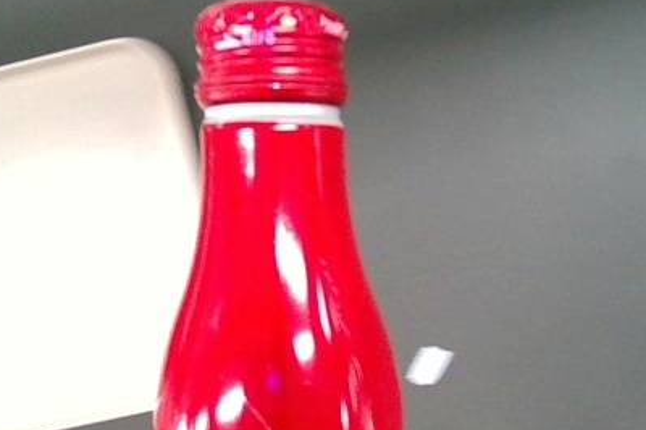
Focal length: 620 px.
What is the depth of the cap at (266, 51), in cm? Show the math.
Actual size ≈ 2.7 cm
Endpoints: (198, 52), (341, 50)
Apparent size = √((341 − 198)² + (52 − 50)²) = 143 px
Distance from the camera = focal length × actual size ÷ apparent size = 620 × 2.7 ÷ 143 = 11.7 cm
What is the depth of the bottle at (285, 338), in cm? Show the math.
Actual size ≈ 4.1 cm
Endpoints: (171, 338), (386, 338)
Apparent size = 386 − 171 = 215 px
Distance from the camera = focal length × actual size ÷ apparent size = 620 × 4.1 ÷ 215 = 11.8 cm
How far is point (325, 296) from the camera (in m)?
0.113
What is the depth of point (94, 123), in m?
0.451
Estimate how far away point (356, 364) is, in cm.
11.4
